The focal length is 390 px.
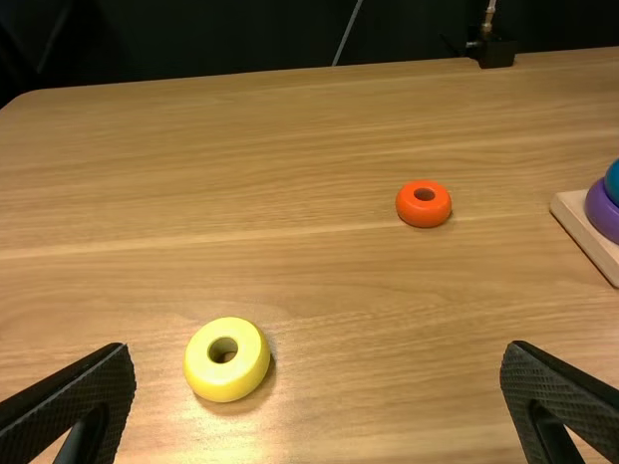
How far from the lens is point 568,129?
0.40 m

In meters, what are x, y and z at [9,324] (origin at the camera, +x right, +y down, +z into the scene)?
(-0.203, 0.062, 0.264)

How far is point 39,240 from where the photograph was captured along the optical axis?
0.33 metres

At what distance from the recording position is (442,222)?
304 millimetres

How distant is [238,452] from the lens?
19.5 centimetres

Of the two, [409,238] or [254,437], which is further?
[409,238]

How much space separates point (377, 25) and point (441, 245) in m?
0.47

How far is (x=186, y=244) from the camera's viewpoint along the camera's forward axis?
1.021ft

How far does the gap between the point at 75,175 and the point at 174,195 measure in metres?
0.12

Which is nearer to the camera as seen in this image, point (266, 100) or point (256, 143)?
point (256, 143)

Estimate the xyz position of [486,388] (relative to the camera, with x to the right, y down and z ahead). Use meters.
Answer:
(0.097, 0.086, 0.210)

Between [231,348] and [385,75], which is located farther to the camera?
[385,75]

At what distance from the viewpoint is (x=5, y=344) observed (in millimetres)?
252

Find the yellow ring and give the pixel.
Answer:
(226, 359)

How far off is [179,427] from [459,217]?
0.25 meters

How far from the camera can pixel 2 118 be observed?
1.664 ft

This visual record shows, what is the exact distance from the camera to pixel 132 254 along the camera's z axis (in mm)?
306

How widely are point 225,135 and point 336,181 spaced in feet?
0.51
